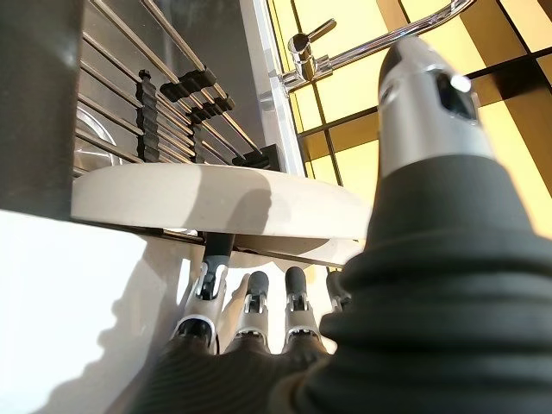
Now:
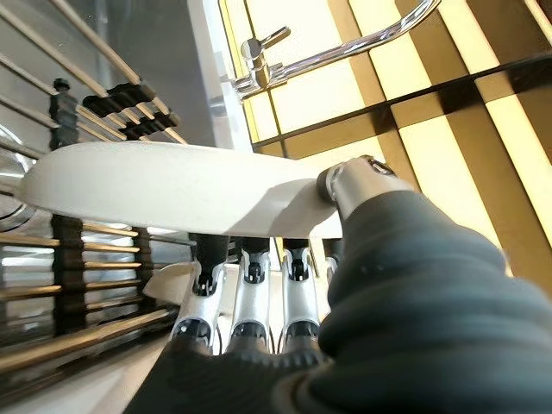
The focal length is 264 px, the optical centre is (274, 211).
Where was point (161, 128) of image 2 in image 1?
[219, 112]
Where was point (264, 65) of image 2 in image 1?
[310, 58]
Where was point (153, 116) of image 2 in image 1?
[213, 101]
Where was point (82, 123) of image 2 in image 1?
[159, 107]
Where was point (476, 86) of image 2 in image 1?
[538, 66]
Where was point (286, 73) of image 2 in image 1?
[331, 65]
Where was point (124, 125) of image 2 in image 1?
[190, 110]
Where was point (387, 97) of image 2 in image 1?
hidden
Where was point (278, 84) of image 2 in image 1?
[323, 76]
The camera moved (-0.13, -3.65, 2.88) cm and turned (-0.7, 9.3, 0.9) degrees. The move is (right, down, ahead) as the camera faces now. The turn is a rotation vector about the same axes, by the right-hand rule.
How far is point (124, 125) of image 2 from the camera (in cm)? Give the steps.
In image 1: (190, 110)
Lens distortion: small
Without the rotation = (190, 110) rotated by (0.7, -9.3, -0.9) degrees = (137, 101)
Parallax in y = 101 - 125 = -24 px
Pixels from centre = 101 - 211 = -110 px
Depth = (focal length × move down - pixels from centre × move ahead) / parallax = (264 × (-3.65) - (-110) × 2.88) / (-24) = (-963.6 - (-316.8)) / (-24) = -646.8 / (-24) = 26.9 cm
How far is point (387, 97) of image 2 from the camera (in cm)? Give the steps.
In image 1: hidden, so can't triangulate
Estimated depth ≈ 55.9 cm
